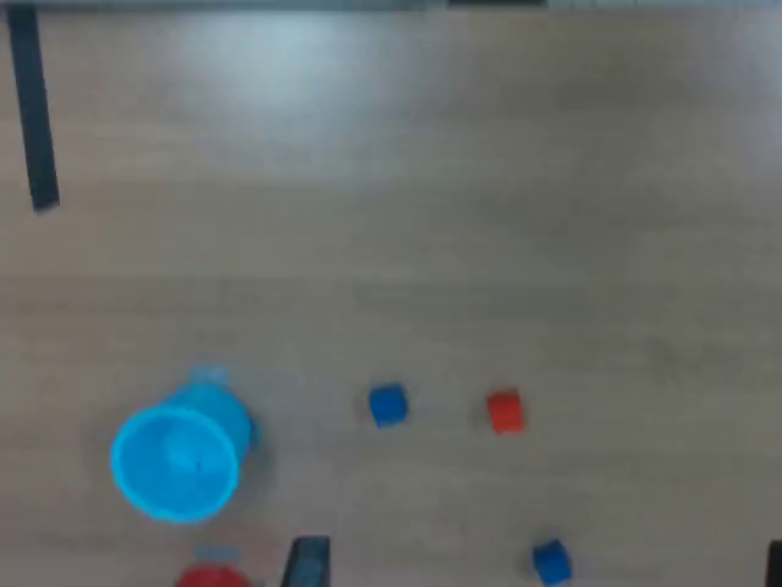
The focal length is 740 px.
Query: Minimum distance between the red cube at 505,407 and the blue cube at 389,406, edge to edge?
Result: approximately 7 centimeters
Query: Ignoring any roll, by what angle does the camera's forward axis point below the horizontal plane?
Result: approximately 73°
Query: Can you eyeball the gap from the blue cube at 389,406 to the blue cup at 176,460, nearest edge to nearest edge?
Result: approximately 10 centimeters
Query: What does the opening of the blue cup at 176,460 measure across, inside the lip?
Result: approximately 9 centimeters
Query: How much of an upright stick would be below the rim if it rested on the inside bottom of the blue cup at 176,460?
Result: approximately 7 centimeters
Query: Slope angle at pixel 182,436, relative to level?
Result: approximately 1°
